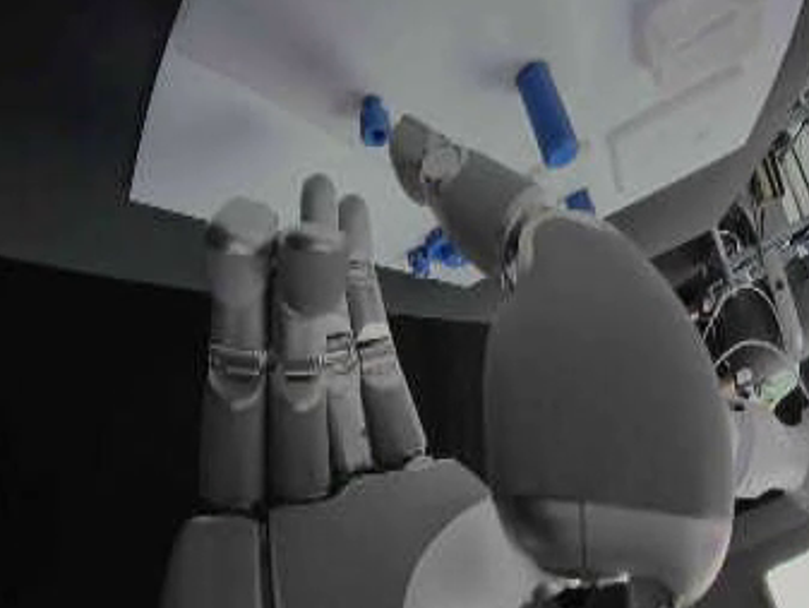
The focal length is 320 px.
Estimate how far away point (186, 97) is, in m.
0.108
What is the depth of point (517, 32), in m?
0.123
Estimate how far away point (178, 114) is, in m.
0.113
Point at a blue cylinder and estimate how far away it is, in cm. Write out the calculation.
Position in the image: (555, 135)
Opposite edges: (530, 63), (565, 165)
Size in pixels = sqrt((565 - 530)^2 + (165 - 63)^2) = 108 px
Real size ≈ 4.1 cm
Distance from the camera = focal length * real size / size in pixels = 320 * 4.1 / 108 = 12.1 cm
